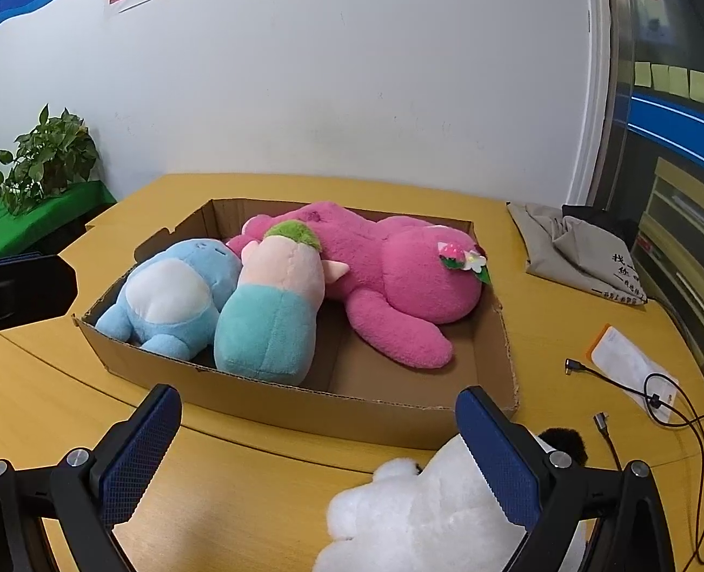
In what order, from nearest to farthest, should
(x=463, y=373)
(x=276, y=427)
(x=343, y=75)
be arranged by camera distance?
(x=276, y=427) < (x=463, y=373) < (x=343, y=75)

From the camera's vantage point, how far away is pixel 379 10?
0.615 metres

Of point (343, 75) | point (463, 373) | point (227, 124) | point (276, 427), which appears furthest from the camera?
point (227, 124)

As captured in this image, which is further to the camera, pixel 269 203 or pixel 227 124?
pixel 227 124

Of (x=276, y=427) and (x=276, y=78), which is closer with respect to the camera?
(x=276, y=427)

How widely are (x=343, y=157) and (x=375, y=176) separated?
10.3 centimetres

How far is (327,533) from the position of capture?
0.703ft

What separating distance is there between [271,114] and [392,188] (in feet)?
1.291

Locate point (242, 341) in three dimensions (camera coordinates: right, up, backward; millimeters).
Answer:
(-89, -46, -258)

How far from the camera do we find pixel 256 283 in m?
0.301

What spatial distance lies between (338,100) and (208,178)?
44.7 cm

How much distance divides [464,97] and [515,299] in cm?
56.0

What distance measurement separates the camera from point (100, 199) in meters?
0.983

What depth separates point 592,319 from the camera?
453 mm

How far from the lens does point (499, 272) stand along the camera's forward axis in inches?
21.54

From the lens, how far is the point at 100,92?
30.08 inches

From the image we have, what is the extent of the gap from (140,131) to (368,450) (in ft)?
3.744

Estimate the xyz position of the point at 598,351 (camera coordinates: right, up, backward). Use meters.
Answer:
(0.374, -0.095, -0.389)

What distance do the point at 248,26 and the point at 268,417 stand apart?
3.035ft

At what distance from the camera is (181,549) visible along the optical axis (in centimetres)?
18.0

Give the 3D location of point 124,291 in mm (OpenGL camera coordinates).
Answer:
(-241, -5, -292)

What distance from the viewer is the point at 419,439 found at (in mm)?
268

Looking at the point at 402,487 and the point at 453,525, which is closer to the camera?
the point at 453,525
